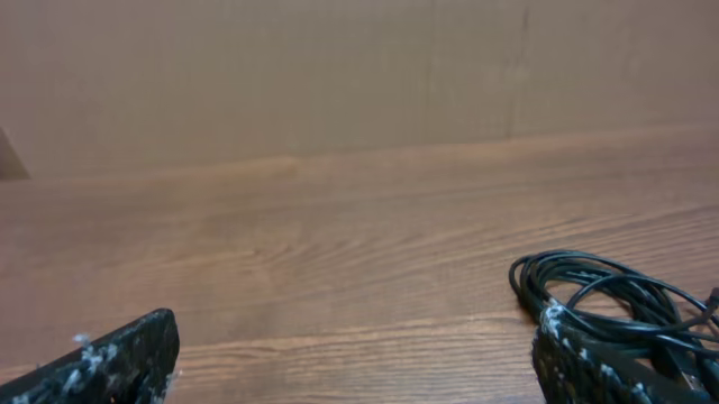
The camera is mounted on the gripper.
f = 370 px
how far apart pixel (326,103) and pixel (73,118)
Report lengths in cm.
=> 39.1
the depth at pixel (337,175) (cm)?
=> 54.0
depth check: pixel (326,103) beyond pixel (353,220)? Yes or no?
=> yes
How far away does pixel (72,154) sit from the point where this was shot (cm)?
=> 58.7
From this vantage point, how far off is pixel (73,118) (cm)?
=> 55.9
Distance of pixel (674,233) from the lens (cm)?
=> 37.7
